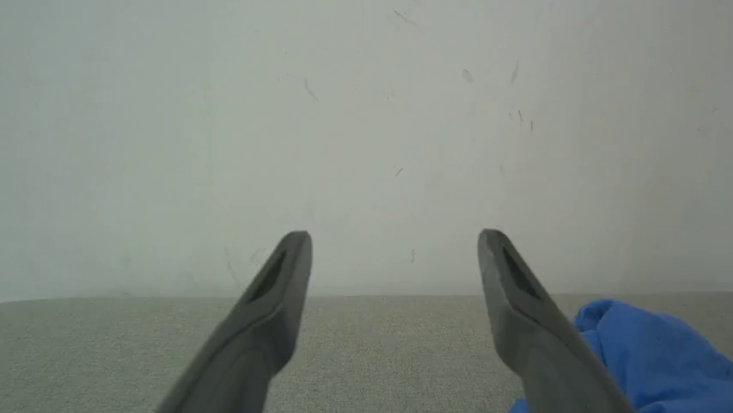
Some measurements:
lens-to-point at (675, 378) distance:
275 millimeters
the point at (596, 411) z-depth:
60 millimeters
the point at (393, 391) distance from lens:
345 millimeters
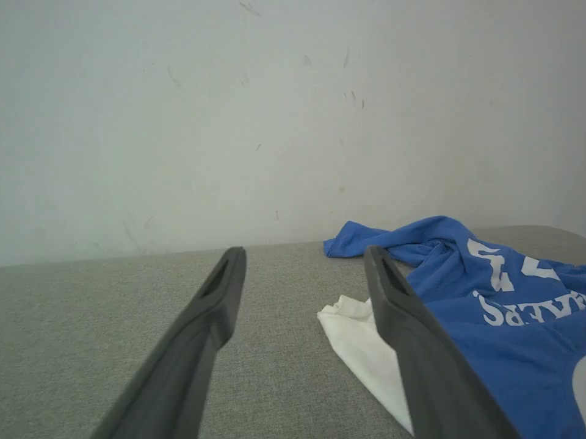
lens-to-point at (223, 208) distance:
561 millimeters
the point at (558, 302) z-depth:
292 millimeters
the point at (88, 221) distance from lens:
540 millimeters
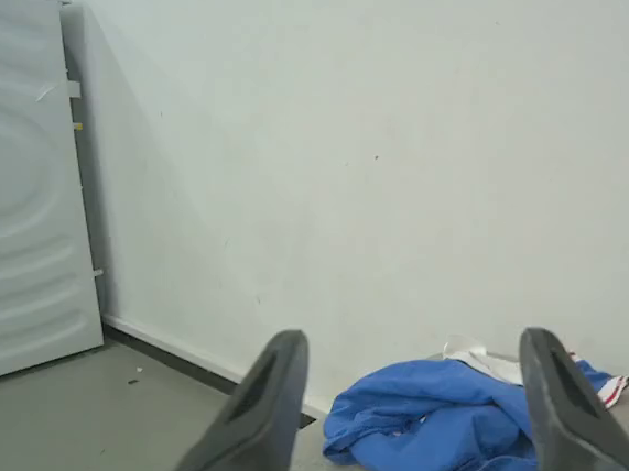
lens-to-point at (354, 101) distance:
918 millimeters
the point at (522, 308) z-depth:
750 millimeters
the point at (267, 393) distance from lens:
89 millimeters
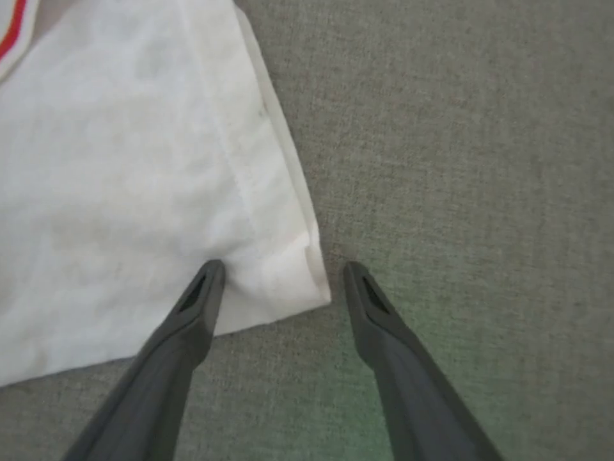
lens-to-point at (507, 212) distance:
129 millimeters
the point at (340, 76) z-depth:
127 millimeters
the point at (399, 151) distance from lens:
126 millimeters
